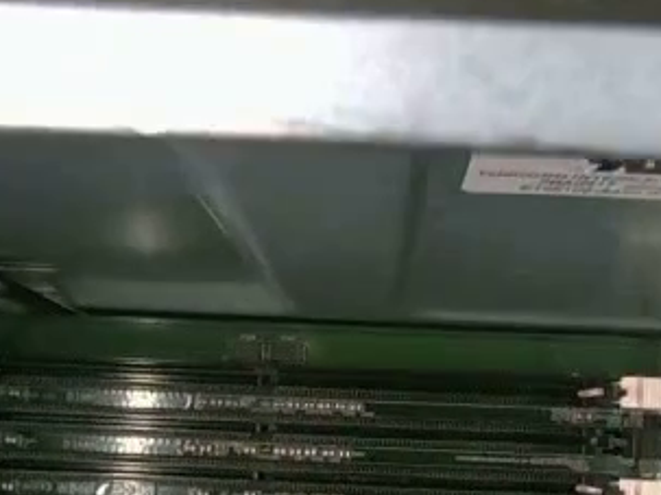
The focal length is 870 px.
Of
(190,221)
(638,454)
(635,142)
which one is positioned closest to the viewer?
(635,142)

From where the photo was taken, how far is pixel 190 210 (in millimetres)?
112

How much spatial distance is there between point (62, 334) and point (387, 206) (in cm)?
11.7

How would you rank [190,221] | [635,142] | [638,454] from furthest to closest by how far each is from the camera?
1. [638,454]
2. [190,221]
3. [635,142]

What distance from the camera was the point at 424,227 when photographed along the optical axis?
0.109m

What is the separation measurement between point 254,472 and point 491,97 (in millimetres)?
153

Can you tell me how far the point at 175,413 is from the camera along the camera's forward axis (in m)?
0.188

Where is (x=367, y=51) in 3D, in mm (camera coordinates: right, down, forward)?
(2, -10, 46)

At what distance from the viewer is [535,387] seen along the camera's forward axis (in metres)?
0.185

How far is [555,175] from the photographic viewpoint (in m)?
0.087

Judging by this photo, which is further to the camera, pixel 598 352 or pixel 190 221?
pixel 598 352

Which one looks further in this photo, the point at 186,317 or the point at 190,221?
the point at 186,317

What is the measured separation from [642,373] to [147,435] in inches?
4.31

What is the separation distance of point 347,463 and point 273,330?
0.033 m

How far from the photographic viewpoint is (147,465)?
18.6 cm

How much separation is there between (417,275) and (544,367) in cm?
6.1

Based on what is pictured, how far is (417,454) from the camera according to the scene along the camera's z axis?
0.604 ft

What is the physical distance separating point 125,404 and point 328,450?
0.046 metres

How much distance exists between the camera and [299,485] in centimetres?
18.4

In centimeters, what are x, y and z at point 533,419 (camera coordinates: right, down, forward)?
(4.4, 3.7, 18.4)

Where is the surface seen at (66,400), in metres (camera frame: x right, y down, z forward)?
(-0.058, 0.034, 0.190)

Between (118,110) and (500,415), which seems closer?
(118,110)

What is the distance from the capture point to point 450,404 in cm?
18.6
